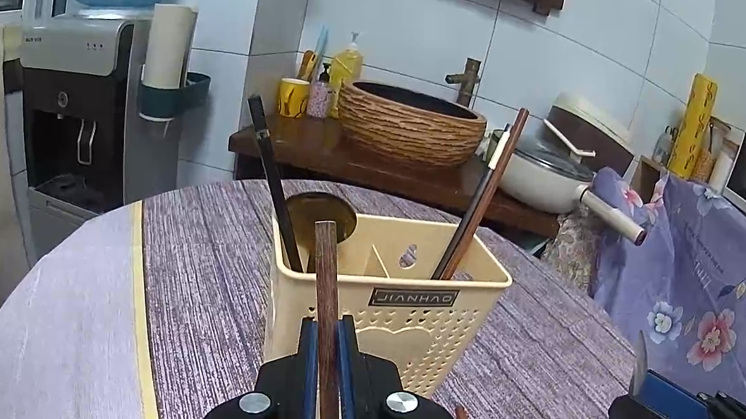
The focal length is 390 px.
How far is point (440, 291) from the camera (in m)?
0.202
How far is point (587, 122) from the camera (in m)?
0.850
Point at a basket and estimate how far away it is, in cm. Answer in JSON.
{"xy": [415, 321], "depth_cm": 21.2}
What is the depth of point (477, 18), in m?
1.001
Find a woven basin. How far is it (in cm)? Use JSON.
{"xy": [415, 127], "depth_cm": 78.6}
